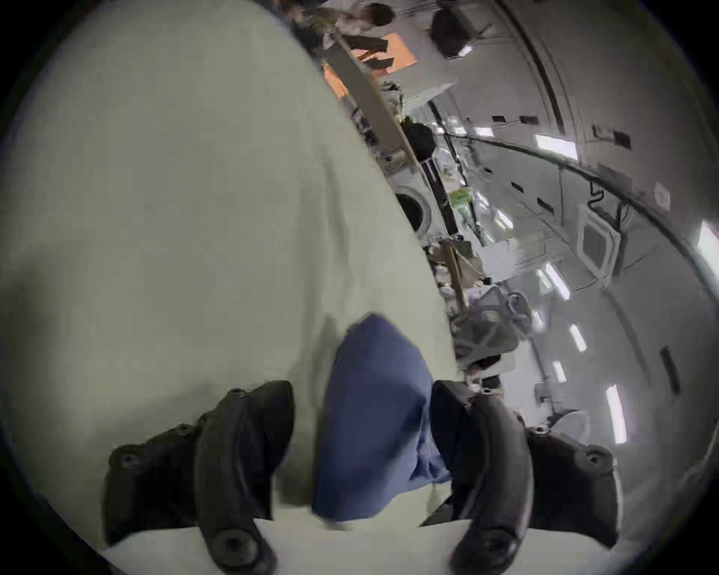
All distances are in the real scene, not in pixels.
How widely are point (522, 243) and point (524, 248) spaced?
0.480ft

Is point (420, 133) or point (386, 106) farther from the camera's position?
point (420, 133)

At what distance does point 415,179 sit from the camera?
46.60 inches

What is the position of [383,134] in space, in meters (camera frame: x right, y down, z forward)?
(0.131, -0.850, 0.975)

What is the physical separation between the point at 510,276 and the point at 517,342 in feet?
21.79

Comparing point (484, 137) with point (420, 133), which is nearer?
point (420, 133)

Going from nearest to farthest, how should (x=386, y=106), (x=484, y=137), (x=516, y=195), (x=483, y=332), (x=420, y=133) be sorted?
(x=386, y=106)
(x=420, y=133)
(x=483, y=332)
(x=484, y=137)
(x=516, y=195)

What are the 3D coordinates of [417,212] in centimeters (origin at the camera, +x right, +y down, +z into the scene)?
(39.4, -51.4, 136.2)

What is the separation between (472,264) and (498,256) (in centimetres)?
555.4

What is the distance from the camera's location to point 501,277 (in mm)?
6215

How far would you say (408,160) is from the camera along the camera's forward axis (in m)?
1.06

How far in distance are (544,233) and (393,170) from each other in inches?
280.05

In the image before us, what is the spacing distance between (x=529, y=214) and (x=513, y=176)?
1.68 m

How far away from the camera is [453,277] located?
1.62m

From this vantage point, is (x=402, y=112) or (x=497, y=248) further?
(x=497, y=248)

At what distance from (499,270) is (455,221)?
6203mm

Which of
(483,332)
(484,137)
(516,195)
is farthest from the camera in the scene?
(516,195)

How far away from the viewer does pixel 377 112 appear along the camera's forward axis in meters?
0.83

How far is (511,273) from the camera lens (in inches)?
238.68

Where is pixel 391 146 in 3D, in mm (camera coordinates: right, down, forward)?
(179, -804, 1027)

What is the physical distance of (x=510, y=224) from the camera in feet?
20.84

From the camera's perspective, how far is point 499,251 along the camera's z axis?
234.16 inches

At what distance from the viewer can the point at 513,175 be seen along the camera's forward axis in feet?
20.21
